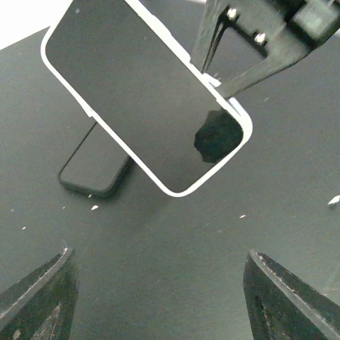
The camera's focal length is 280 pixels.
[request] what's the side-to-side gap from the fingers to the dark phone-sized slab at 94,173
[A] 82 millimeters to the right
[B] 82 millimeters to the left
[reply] [B]
